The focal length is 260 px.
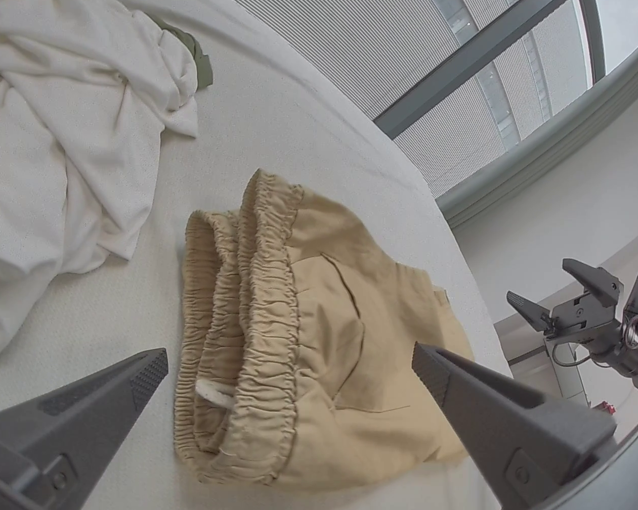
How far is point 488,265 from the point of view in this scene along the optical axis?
1.752m

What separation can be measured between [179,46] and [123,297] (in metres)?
0.228

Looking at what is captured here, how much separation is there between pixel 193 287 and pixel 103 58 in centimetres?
14.4

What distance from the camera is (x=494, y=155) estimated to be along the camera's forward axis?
155.2 centimetres

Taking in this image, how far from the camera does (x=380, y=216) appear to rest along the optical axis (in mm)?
458

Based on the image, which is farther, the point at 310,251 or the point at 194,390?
the point at 310,251

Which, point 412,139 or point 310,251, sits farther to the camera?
point 412,139

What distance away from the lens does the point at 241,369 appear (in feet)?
0.366

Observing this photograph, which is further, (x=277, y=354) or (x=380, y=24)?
(x=380, y=24)

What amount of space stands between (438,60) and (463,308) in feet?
4.115

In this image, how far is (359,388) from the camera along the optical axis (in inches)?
6.30

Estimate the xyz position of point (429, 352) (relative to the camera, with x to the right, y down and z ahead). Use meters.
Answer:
(0.043, 0.038, 0.097)

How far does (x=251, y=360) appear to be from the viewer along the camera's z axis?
0.100m

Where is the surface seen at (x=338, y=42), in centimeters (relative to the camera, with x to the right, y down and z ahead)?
(11.3, -94.2, 94.5)

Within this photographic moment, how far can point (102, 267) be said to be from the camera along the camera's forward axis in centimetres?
10.8

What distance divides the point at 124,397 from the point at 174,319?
7.3cm

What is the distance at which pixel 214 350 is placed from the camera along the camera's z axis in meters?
0.114

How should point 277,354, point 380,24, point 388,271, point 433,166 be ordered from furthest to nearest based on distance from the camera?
point 433,166 → point 380,24 → point 388,271 → point 277,354

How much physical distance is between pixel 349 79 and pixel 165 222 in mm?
1297

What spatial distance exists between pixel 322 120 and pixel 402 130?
0.993 metres

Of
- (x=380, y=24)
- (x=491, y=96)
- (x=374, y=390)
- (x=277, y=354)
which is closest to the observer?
(x=277, y=354)

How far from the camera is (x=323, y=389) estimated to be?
129 millimetres

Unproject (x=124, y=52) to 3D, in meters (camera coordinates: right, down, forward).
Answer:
(-0.120, -0.124, 0.105)
